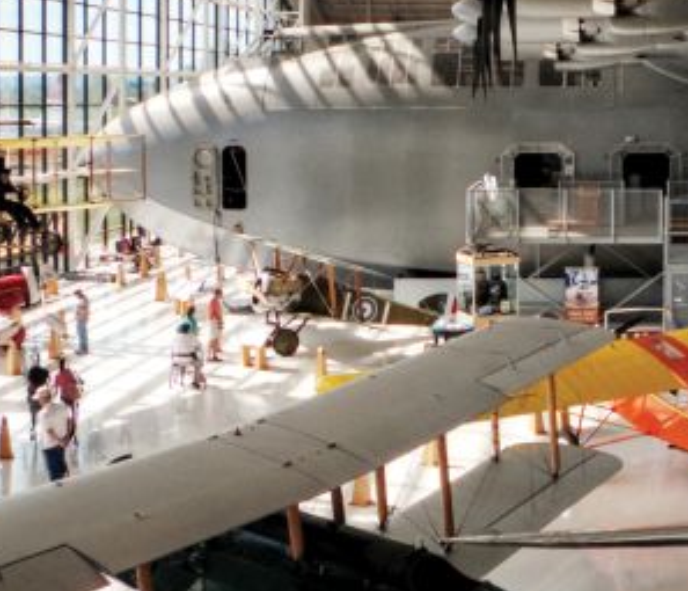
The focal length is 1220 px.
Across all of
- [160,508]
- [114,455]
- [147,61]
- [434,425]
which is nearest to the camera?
[160,508]

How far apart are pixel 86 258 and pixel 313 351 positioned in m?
15.4

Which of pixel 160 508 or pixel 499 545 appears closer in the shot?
pixel 160 508

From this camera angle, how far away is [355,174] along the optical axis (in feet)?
71.4

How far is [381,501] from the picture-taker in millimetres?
9320

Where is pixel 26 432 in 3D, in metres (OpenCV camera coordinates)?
(-4.52, 1.94, 17.55)

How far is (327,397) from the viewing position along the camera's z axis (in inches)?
359

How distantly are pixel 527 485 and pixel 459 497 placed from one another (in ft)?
2.00

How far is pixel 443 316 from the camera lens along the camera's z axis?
21.0 metres

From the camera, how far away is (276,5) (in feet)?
170

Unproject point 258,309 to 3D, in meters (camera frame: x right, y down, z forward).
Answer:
(-1.98, 0.32, 28.41)

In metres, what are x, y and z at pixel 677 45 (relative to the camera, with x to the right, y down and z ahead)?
(4.46, -3.35, 16.16)

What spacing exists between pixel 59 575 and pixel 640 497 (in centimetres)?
918

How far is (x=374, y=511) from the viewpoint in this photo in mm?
13380

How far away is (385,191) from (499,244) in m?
2.28

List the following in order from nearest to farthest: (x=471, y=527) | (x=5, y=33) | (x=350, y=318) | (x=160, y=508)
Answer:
1. (x=160, y=508)
2. (x=471, y=527)
3. (x=350, y=318)
4. (x=5, y=33)

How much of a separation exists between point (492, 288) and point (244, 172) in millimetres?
5088

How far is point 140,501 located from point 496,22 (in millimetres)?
5550

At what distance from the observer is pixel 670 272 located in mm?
19786

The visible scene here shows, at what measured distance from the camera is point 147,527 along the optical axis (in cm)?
657

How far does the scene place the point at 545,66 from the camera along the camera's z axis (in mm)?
21252

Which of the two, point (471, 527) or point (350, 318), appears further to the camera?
point (350, 318)

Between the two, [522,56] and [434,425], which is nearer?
[434,425]
